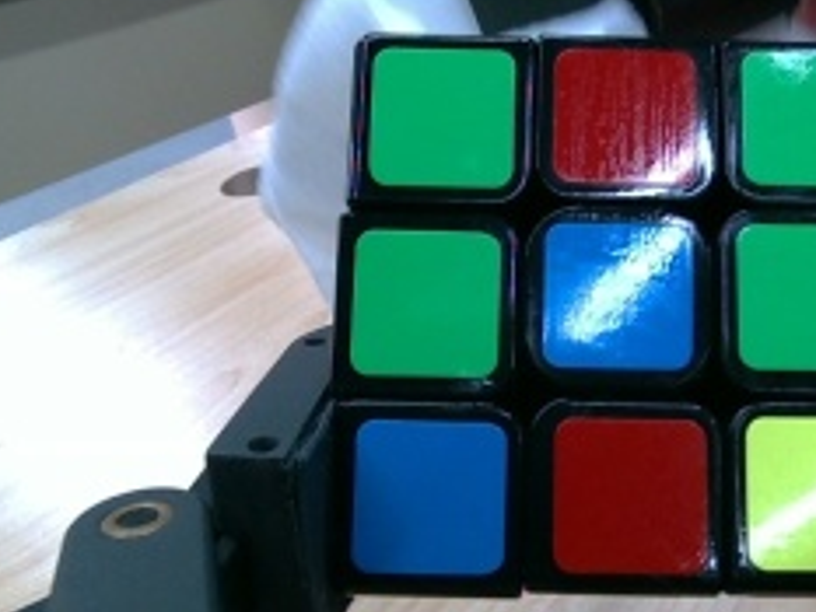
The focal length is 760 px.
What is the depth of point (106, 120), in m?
1.48
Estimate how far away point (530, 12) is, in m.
0.12
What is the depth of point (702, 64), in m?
0.08
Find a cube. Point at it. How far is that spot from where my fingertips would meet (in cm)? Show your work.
Where the fingertips would meet: at (582, 413), depth ≈ 11.4 cm
Cube: at (625, 312), depth ≈ 8.2 cm
Ahead = object depth - fingertip depth = 8.2 - 11.4 = -3.2 cm
Right of the fingertips ≈ 0.2 cm
Down from the fingertips ≈ -1.3 cm
Straight-line distance = √(ahead² + right² + down²) = √((-3.2)² + 0.2² + (-1.3)²) = 3.5 cm
